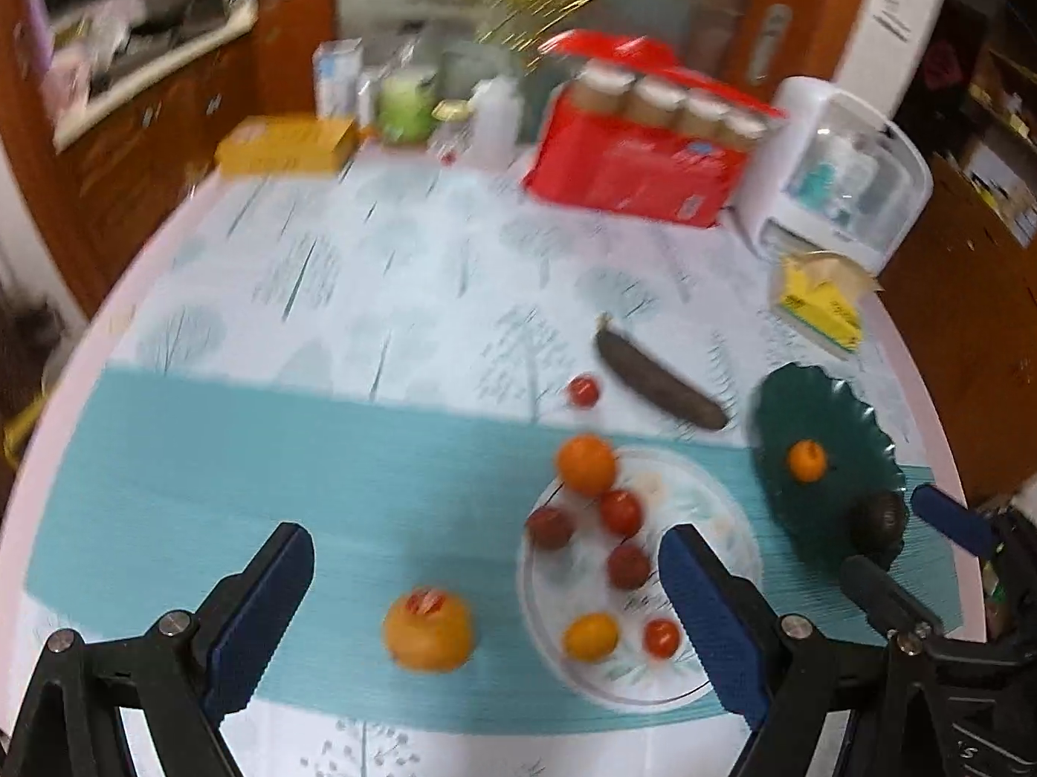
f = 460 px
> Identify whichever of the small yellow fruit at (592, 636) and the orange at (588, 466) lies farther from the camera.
The orange
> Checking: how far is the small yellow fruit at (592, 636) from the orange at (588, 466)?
Around 4.4 in
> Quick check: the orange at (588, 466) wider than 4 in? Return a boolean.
False
